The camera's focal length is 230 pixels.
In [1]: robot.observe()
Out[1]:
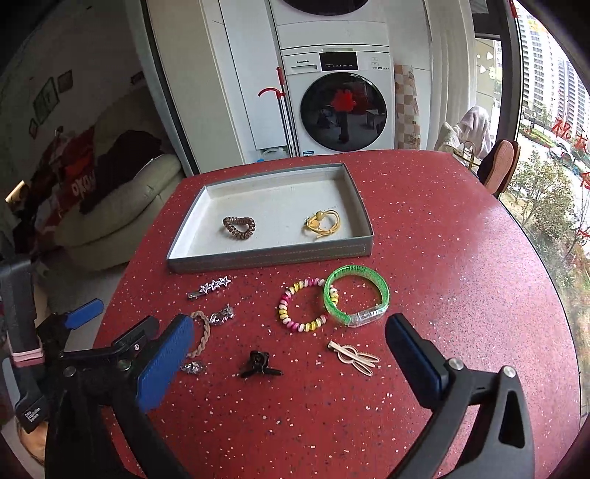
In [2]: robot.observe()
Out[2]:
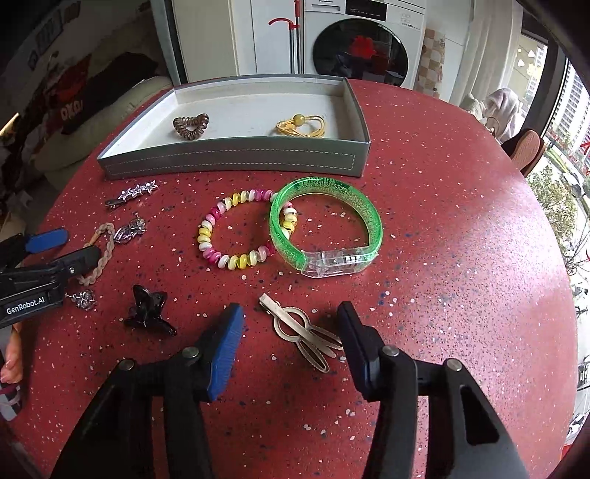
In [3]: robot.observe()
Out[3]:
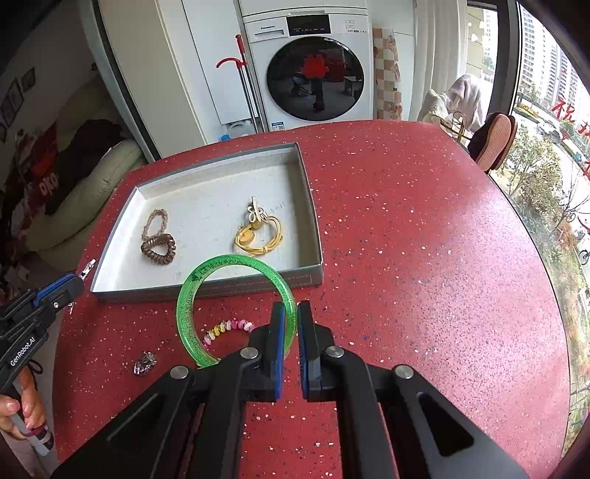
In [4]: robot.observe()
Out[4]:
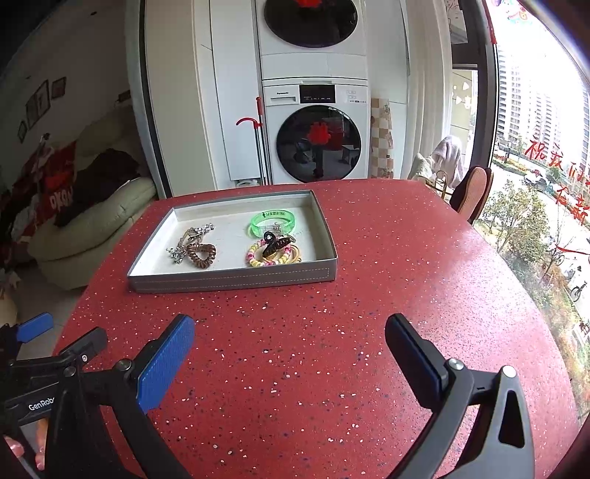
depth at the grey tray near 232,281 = 27.1 cm
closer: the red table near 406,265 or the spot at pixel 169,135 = the red table near 406,265
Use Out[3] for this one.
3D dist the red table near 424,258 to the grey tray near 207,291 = 22.5 cm
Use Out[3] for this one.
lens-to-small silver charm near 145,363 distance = 18.0 cm
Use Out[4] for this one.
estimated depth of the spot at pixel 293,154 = 123.6 cm
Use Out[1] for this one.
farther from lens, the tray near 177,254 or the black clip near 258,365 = the tray
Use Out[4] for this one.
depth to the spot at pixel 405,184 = 52.2 cm
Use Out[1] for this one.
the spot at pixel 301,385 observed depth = 19.4 cm
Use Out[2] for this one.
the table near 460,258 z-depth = 14.2 cm
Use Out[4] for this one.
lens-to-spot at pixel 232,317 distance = 24.9 cm
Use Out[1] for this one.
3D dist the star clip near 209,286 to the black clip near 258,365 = 13.3 cm
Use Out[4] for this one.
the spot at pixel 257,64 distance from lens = 91.3 cm
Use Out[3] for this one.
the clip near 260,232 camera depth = 25.4 cm
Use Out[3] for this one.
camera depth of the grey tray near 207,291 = 20.6 cm
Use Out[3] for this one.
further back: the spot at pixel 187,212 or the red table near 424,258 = the spot at pixel 187,212
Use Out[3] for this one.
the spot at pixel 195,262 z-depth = 24.6 cm
